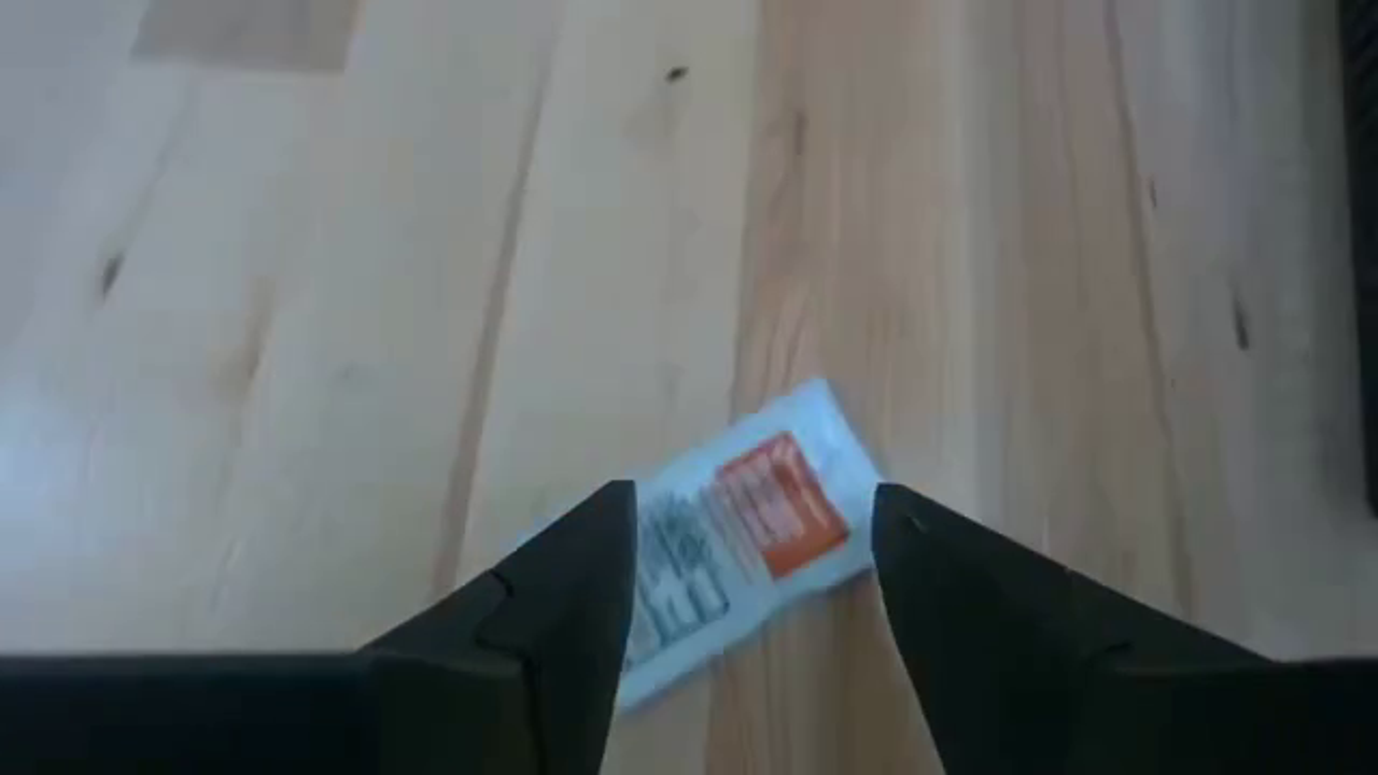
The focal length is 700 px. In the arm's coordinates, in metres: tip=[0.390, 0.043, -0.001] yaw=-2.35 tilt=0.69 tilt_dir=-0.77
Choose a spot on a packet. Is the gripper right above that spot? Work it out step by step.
Packet: pixel (754, 509)
Going straight down, the gripper lands at: (755, 517)
Offset right in the picture: about 0.000 m
Offset up in the picture: about 0.001 m
Picture right, in the arm's axes = (cos(yaw), sin(yaw)) = (cos(-2.35), sin(-2.35)) = (-0.703, -0.711)
Picture up, in the arm's axes = (-sin(yaw), cos(yaw)) = (0.711, -0.703)
Move = offset right * picture right + offset up * picture up = 0.000 * (-0.703, -0.711) + 0.001 * (0.711, -0.703) = (0.001, -0.001) m
New position = tip + move = (0.390, 0.043) + (0.001, -0.001) = (0.391, 0.042) m
Distance to move = sqrt(0.001^2 + (-0.001)^2) = 0.001 m
Lined up (within 0.02 m)? 0.001 < 0.02, so yes
